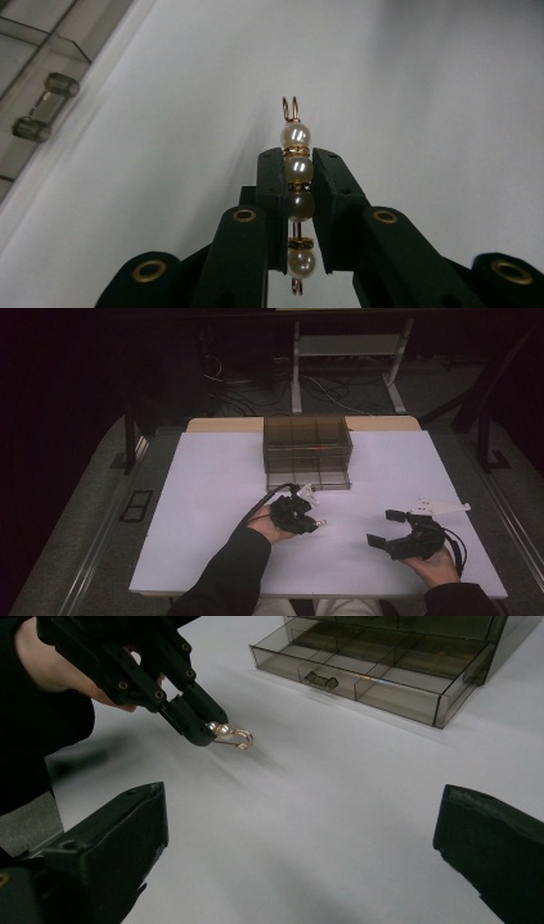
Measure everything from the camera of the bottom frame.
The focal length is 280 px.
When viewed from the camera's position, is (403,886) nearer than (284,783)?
Yes

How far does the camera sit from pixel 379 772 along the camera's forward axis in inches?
7.94

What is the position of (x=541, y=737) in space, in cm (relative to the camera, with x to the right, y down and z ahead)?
(18.2, -2.2, 18.7)

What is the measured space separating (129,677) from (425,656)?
0.843 ft

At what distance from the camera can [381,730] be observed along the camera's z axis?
0.23 meters

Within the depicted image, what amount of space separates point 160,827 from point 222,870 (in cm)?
11.6

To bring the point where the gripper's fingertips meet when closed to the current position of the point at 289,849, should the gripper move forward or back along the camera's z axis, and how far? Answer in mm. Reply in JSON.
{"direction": "forward", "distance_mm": 67}

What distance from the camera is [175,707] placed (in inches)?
7.68

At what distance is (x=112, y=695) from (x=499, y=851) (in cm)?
21.2

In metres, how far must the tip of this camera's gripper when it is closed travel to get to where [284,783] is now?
0.10

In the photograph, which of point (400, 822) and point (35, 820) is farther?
point (35, 820)

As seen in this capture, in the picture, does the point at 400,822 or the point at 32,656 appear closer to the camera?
the point at 400,822

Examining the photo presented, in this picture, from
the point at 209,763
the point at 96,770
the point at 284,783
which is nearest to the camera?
the point at 284,783

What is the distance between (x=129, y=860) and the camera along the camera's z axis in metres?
0.06

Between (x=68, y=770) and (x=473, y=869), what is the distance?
36.7cm

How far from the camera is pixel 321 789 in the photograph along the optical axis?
0.20 metres

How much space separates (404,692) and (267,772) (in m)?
0.12

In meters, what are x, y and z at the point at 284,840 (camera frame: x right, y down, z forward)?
(0.008, 0.047, 0.185)

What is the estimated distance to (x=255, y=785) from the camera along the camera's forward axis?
8.77 inches

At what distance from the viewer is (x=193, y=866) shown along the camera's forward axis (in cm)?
18.9

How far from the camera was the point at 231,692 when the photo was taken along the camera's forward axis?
33.1 cm

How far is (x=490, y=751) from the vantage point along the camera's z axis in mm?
189

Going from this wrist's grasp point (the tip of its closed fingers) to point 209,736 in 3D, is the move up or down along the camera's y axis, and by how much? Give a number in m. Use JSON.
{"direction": "up", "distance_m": 0.031}

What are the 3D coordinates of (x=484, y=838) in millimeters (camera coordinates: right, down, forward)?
(57, 19, 74)

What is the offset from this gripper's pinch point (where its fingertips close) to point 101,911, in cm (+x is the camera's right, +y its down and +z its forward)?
(-4.3, 2.2, -5.7)

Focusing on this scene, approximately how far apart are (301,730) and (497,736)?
0.478 feet

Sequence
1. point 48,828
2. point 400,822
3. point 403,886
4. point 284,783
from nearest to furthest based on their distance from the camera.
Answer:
1. point 403,886
2. point 400,822
3. point 284,783
4. point 48,828
